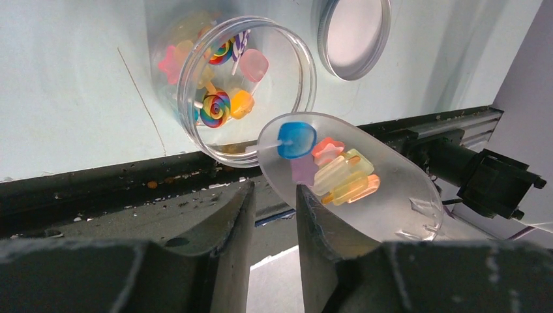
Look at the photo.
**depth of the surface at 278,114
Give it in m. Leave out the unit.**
0.250

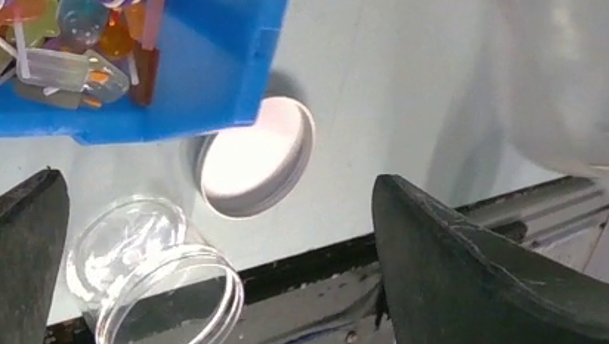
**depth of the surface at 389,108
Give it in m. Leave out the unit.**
0.472

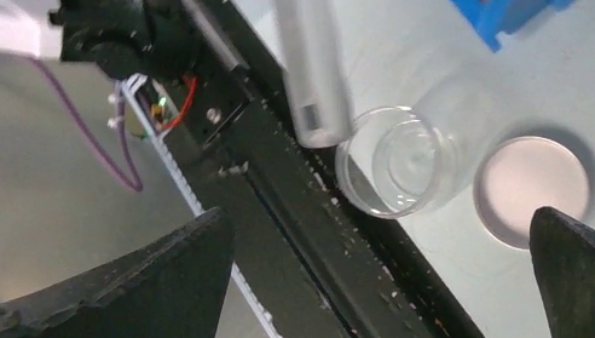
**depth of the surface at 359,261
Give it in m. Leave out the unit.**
0.446

